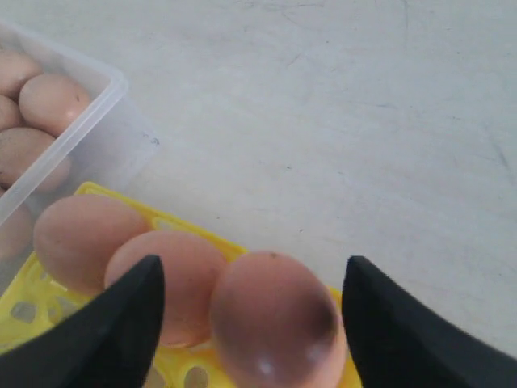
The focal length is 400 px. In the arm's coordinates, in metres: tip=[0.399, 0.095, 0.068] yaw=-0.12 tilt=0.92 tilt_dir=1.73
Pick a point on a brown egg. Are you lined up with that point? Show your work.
Brown egg: pixel (275, 324)
Where the gripper would land if lowered vertically: (255, 283)
Error right in the image ~ 0.008 m
Error up in the image ~ -0.013 m
Image right, in the arm's axes = (cos(yaw), sin(yaw)) = (cos(-0.12), sin(-0.12)) = (0.993, -0.120)
Image up, in the arm's axes = (-sin(yaw), cos(yaw)) = (0.120, 0.993)
Move = error right * image right + error up * image up = 0.008 * (0.993, -0.120) + (-0.013) * (0.120, 0.993) = (0.006, -0.014) m
Goal = tip + move = (0.399, 0.095) + (0.006, -0.014) = (0.405, 0.081) m
Length of the move = sqrt(0.006**2 + (-0.014)**2) = 0.015 m
Lined up (within 0.02 m)? 0.015 < 0.02, so yes
